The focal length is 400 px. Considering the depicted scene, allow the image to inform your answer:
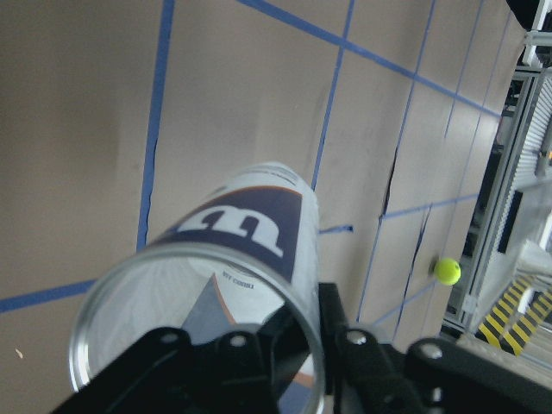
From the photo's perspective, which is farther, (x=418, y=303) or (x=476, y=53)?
(x=418, y=303)

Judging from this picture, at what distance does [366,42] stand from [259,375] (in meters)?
0.49

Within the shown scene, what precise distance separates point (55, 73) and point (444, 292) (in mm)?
1353

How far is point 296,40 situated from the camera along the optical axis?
0.40 metres

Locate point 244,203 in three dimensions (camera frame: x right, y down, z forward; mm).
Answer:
(-16, -1, 164)

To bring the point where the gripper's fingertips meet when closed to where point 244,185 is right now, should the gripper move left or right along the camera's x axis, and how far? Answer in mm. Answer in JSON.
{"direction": "left", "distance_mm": 30}

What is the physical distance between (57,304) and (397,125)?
54.0 cm

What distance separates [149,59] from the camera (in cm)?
29.0

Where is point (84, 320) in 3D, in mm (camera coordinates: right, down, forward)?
(-73, 42, 148)

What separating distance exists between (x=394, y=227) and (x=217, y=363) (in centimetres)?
72.3

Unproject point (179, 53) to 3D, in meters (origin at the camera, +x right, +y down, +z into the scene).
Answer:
(-0.079, -0.116, 0.307)

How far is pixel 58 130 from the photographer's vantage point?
257mm

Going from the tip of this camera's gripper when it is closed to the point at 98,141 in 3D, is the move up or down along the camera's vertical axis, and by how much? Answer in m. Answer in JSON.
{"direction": "up", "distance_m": 0.083}

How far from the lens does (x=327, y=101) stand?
480 millimetres

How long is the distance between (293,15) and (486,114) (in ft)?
2.80

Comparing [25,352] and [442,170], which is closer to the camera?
[25,352]

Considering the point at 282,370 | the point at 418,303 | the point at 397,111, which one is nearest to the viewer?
the point at 282,370

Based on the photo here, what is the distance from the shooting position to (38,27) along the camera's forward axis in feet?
0.76

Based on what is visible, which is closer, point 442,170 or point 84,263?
point 84,263

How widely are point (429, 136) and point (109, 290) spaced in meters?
0.74

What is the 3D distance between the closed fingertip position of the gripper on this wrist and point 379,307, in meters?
0.76

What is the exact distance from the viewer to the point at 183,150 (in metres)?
0.34

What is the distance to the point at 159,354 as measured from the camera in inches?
3.89

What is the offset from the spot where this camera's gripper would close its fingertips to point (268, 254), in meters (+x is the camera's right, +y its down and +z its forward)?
(-0.016, -0.022, -0.024)

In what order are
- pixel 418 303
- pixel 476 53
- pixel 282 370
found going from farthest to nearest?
1. pixel 418 303
2. pixel 476 53
3. pixel 282 370

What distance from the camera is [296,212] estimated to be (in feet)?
0.58

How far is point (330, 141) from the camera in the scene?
20.19 inches
